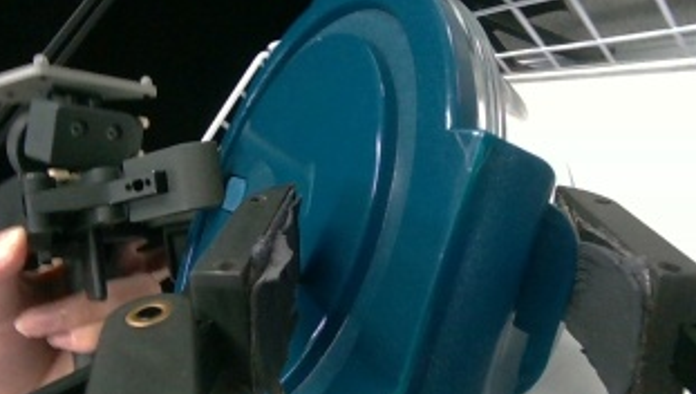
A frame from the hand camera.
distance point (441, 254) and point (679, 345)
[A] 7.5 cm
[B] 5.2 cm
[C] 3.5 cm
[D] 2.4 cm
=> C
How far is point (5, 39) away from point (457, 171)?
[A] 57.0 cm
[B] 32.7 cm
[C] 99.4 cm
=> C
Between point (104, 289) and point (580, 218), how far is it?
[A] 10.1 cm
[B] 19.0 cm
[C] 5.4 cm
=> B
Range to point (104, 289)?
[A] 20.7 cm
[B] 42.1 cm
=> A
Compute the depth of point (222, 379) in camera coordinates.
[A] 4.5 cm
[B] 7.4 cm
=> B
What's the additional depth of point (5, 39) compared with point (580, 218)?
[A] 40.9 cm
[B] 75.6 cm
[C] 22.1 cm
=> B
Depth of point (679, 345) from the viewer?
[A] 6.5 cm
[B] 3.6 cm
[C] 2.0 cm
=> A
Depth to point (441, 254), please.
[A] 11.6 cm
[B] 7.4 cm
=> B
